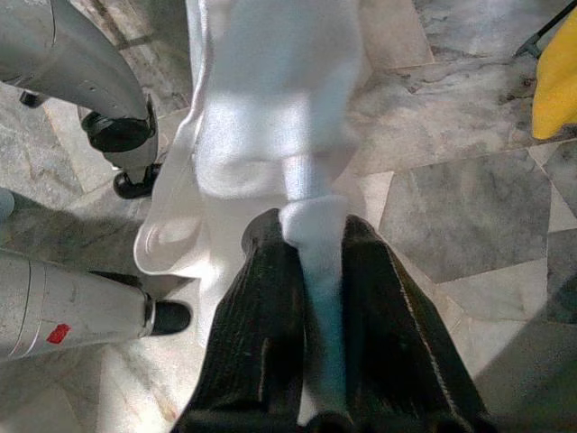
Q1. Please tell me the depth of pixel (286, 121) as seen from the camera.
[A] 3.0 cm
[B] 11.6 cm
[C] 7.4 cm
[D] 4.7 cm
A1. C

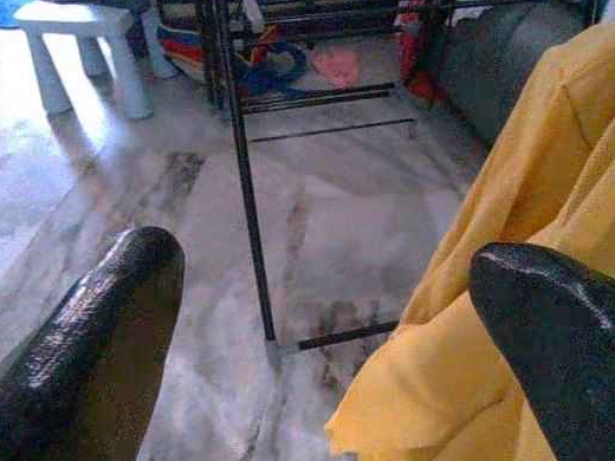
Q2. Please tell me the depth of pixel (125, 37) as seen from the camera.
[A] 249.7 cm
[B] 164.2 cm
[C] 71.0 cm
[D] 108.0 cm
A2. D

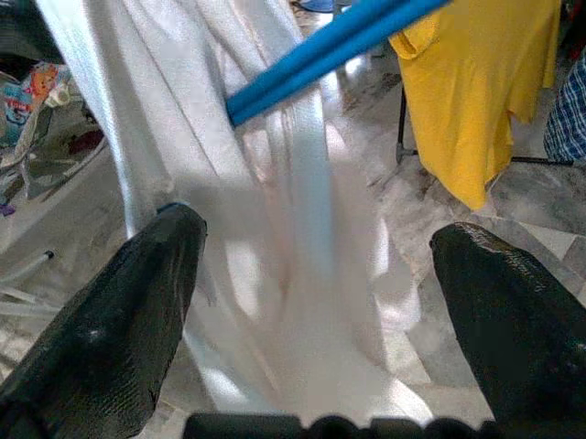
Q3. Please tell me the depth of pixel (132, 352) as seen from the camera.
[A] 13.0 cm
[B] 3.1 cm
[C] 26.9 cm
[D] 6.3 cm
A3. D

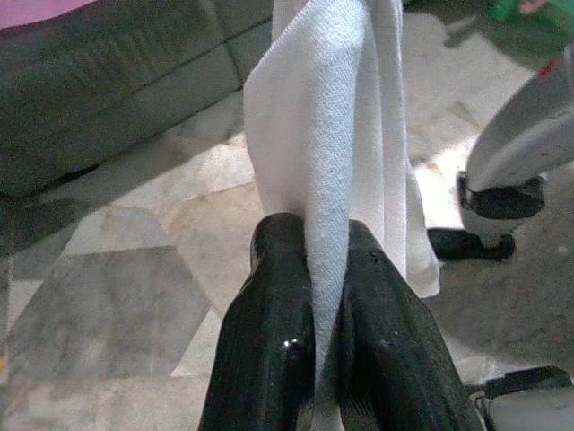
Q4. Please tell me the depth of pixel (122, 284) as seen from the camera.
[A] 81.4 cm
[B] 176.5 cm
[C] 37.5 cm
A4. A

